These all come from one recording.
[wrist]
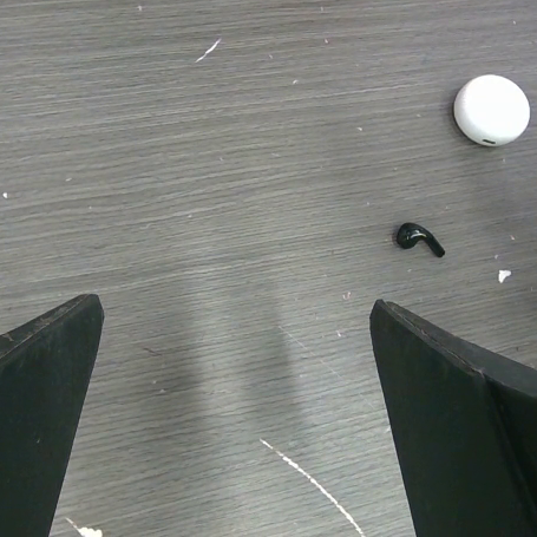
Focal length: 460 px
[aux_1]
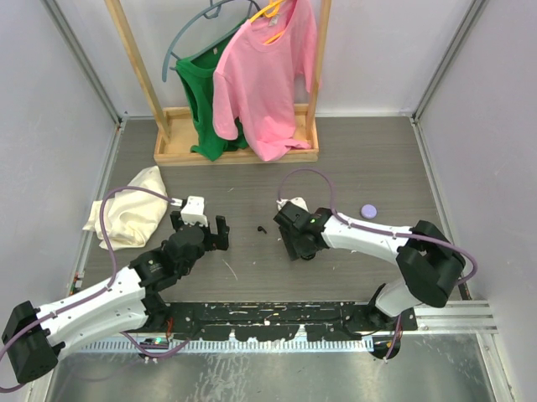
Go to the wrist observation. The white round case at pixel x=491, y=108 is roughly 50 mm across.
